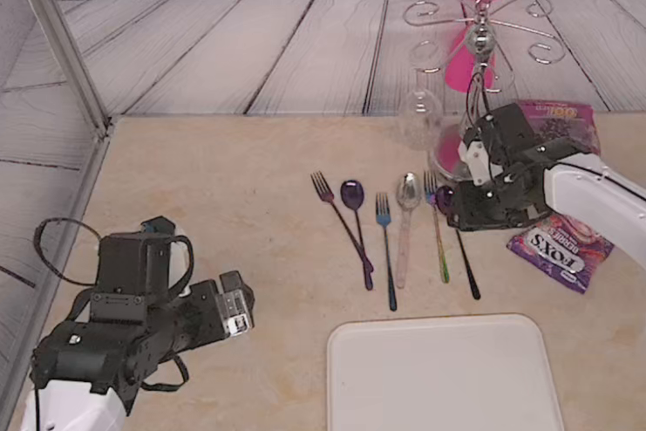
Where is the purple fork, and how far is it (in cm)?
(320, 183), 112.9 cm
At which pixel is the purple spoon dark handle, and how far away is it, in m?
(352, 192), 1.109 m
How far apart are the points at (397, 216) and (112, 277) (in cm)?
56.8
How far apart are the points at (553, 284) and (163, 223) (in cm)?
59.6
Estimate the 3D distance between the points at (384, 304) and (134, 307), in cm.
46.6
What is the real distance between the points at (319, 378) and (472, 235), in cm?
33.3
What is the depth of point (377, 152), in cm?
118.9
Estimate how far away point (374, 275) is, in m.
1.02
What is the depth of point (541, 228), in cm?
103.2
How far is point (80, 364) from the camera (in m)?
0.52
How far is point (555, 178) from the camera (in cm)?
71.5
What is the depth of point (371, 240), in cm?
106.0
